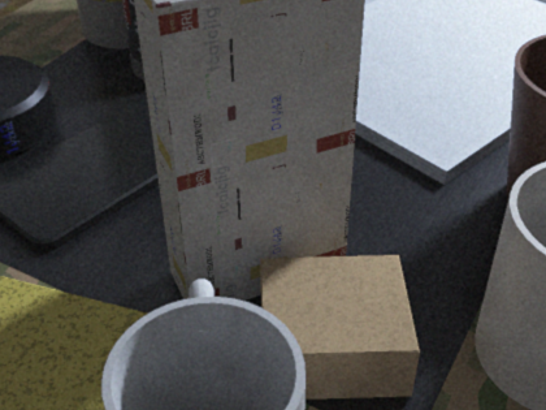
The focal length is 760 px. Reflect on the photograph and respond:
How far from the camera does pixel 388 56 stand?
1.951 feet

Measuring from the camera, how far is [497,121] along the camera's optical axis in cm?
52.6

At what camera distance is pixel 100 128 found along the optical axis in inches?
20.27

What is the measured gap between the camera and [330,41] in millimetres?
326

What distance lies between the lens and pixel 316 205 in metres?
0.385

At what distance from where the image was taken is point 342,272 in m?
0.375

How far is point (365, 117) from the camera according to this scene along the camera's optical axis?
0.531 meters

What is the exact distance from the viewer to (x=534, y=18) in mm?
640

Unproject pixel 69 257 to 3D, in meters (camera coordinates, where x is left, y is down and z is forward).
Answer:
(0.115, 0.029, 0.433)

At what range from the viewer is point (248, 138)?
13.40 inches

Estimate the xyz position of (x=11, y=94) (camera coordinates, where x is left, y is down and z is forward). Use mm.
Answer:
(171, -72, 498)

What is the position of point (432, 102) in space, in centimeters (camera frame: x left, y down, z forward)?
(-11.4, -7.4, 54.5)
